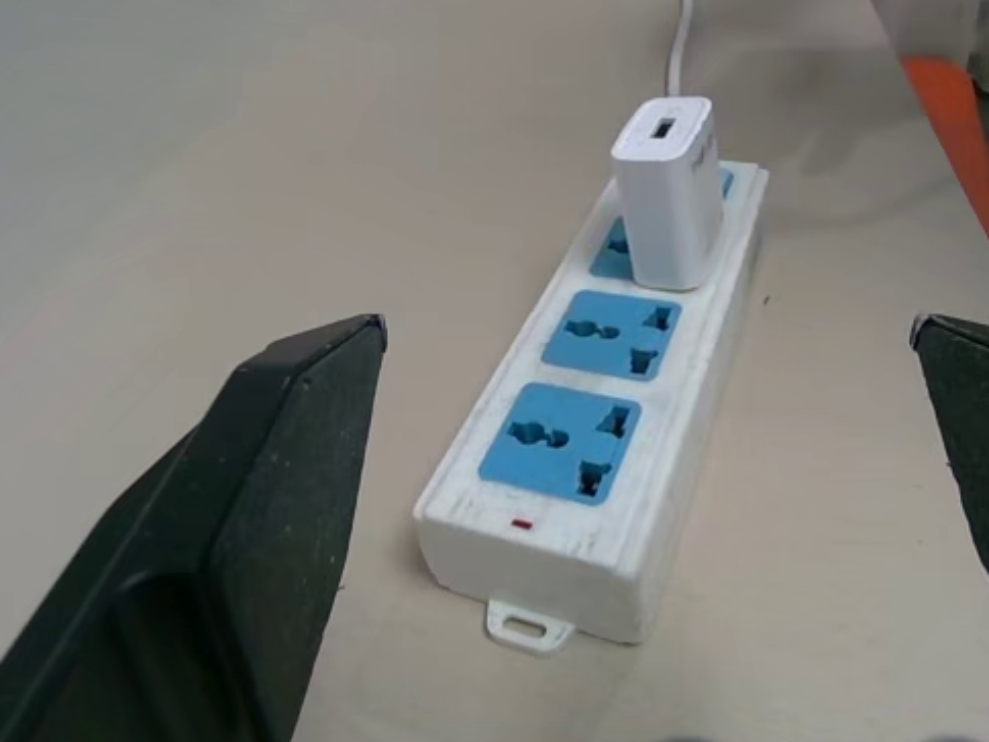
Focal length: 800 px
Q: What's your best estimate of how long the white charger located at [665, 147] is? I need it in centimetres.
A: 6.0
